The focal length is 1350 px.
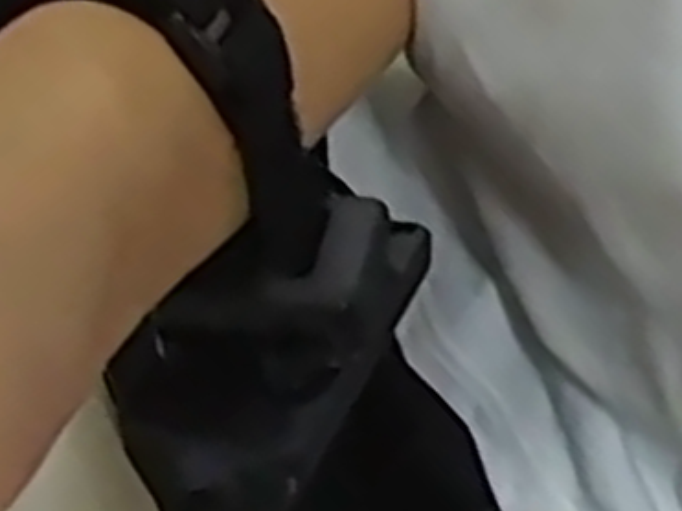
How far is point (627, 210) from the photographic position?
247 millimetres

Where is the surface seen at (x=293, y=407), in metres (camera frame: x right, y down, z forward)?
(-0.008, 0.024, 0.216)

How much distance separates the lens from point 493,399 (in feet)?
1.096

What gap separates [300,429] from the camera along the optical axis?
21.5cm

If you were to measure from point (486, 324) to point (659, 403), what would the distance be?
2.36 inches

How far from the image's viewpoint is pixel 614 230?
257 millimetres

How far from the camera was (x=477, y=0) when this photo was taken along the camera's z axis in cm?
25.4

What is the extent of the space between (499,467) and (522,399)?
0.068 feet

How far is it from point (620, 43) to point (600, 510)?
133mm

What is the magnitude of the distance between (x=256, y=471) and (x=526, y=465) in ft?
0.434

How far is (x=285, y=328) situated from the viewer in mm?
215

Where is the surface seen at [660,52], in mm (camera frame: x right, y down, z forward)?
(48, -30, 213)

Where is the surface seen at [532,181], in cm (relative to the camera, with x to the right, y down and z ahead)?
(3.8, -1.4, 27.5)

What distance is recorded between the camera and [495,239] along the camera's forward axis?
12.39 inches

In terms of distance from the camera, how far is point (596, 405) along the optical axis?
305 millimetres

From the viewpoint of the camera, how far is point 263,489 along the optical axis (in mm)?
213
